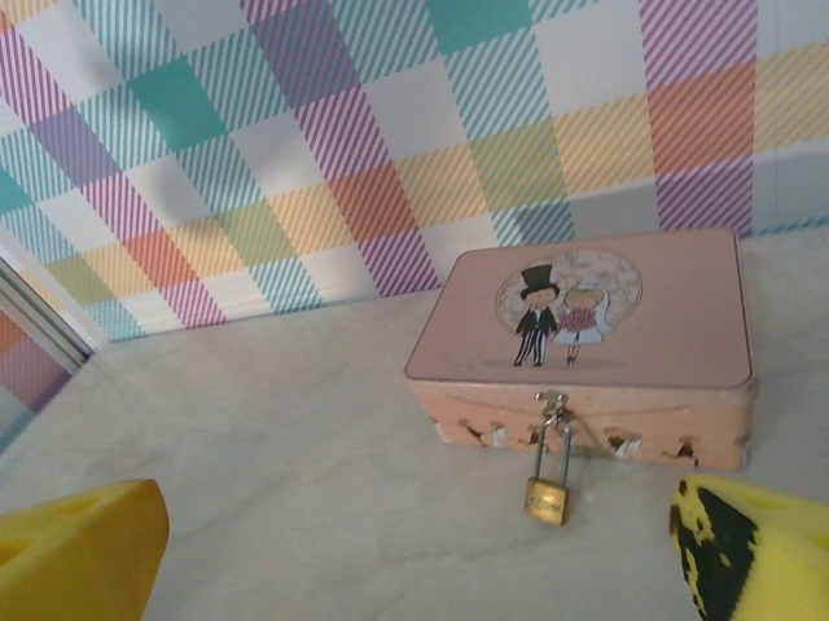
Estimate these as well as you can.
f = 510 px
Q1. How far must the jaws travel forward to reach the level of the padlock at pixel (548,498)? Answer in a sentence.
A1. Counting only the direction the gripper points, the padlock at pixel (548,498) is ahead of the jaw tips by 19.7 centimetres.

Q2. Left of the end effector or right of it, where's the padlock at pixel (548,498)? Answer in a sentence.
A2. To line up with the padlock at pixel (548,498), the gripper must shift right.

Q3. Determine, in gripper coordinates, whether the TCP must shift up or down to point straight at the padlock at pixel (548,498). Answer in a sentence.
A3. In the end effector's frame, the vertical direction toward the padlock at pixel (548,498) is down.

